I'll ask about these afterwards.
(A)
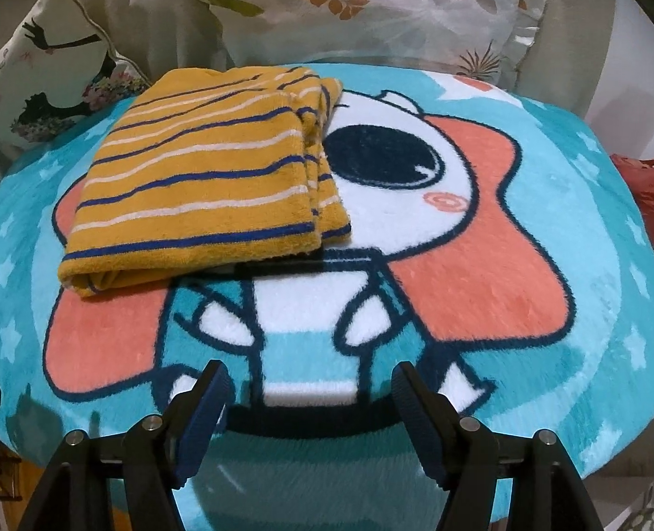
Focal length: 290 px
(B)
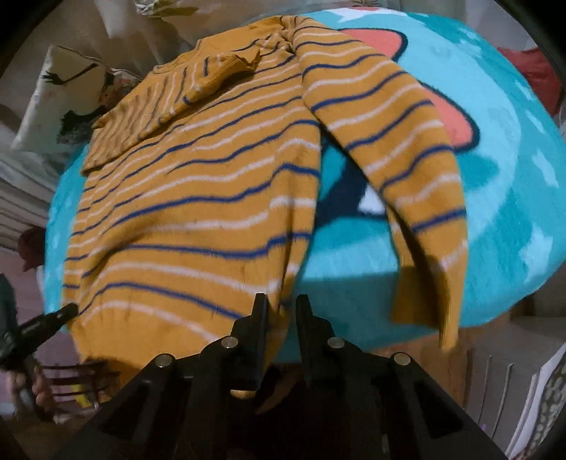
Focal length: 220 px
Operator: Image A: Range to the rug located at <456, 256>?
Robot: 7.6in
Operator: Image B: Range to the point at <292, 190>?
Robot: 5.3in
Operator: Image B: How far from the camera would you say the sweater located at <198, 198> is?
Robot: 6.6in
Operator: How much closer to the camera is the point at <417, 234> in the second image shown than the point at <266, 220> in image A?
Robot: 2.1in
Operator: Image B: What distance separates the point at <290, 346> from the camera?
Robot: 5.1in
